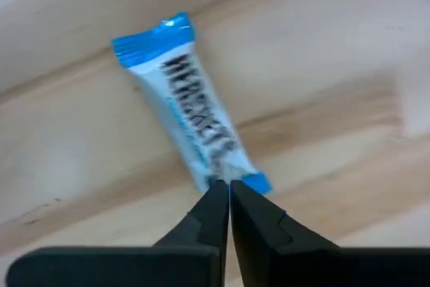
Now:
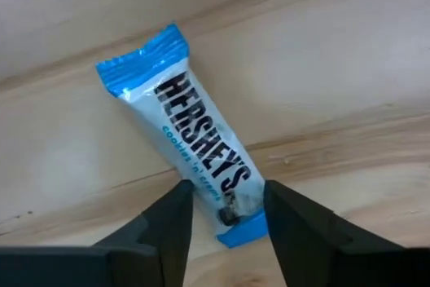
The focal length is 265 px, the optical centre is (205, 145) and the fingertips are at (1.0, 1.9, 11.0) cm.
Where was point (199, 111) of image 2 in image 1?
[197, 88]
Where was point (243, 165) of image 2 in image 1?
[230, 139]
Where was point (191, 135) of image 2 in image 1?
[189, 108]
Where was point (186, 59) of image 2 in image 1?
[191, 43]
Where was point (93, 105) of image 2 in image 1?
[107, 96]
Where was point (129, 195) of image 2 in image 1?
[144, 174]
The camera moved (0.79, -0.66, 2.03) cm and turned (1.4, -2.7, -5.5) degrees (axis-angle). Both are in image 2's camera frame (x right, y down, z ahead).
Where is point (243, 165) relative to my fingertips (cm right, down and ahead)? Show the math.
In image 1: (230, 139)
Lens distortion: small
With the camera's turn undone = (230, 139) rotated by (-1.4, 2.7, 5.5) degrees = (243, 148)
Disparity in y = 148 - 165 = -17 px
Pixels from centre = 148 - 145 = 3 px
Depth = (focal length * move down - pixels from centre * move ahead) / disparity = (265 * (-0.66) - 3 * 2.03) / (-17) = (-174.9 - 6.09) / (-17) = -180.99 / (-17) = 10.6 cm
Right of the camera = (x - centre x) * depth / focal length = (243 - 205) * 10.6 / 265 = 1.5 cm
Down from the camera = (y - centre y) * depth / focal length = (165 - 145) * 10.6 / 265 = 0.8 cm
From the fingertips = (right, down, depth) - fingertips = (1.5, 0.8, 10.6) - (1.0, 1.9, 11.0) = (0.5, -1.1, -0.4) cm
Would closing now pinch that exact spot? maybe
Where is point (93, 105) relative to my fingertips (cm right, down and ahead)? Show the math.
In image 1: (107, 96)
Lens distortion: small
With the camera's turn undone = (107, 96) rotated by (-1.4, 2.7, 5.5) degrees = (126, 95)
Disparity in x = 126 - 93 = 33 px
Pixels from centre = 126 - 205 = -79 px
Depth = (focal length * move right - pixels from centre * move ahead) / disparity = (265 * 0.79 - (-79) * 2.03) / 33 = (209.35 - (-160.37)) / 33 = 369.72 / 33 = 11.2 cm
Right of the camera = (x - centre x) * depth / focal length = (93 - 205) * 11.2 / 265 = -4.7 cm
Down from the camera = (y - centre y) * depth / focal length = (105 - 145) * 11.2 / 265 = -1.7 cm
From the fingertips = (right, down, depth) - fingertips = (-4.7, -1.7, 11.2) - (1.0, 1.9, 11.0) = (-5.7, -3.6, 0.2) cm
Would closing now pinch that exact spot? no
